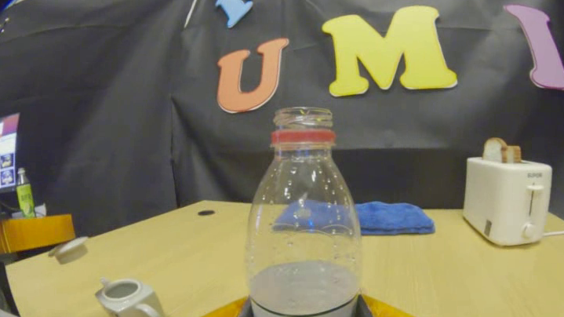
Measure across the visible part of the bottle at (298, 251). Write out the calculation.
Physical span ≈ 5.4 cm
Endpoints: (245, 251), (360, 251)
Span in pixels = 360 - 245 = 115 px
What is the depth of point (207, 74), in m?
0.930
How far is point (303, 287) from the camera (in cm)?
10.4
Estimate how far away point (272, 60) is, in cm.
77.5
